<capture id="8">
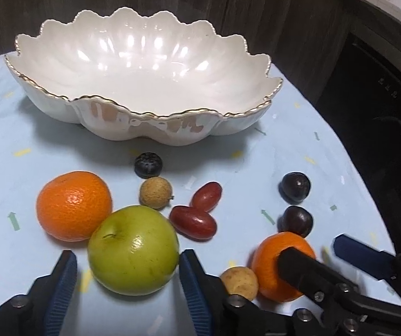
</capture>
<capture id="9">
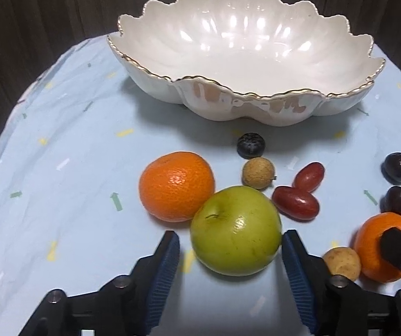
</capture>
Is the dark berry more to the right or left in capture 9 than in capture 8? Right.
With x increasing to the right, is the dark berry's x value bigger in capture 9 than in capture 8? Yes.
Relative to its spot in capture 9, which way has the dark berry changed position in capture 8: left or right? Left.
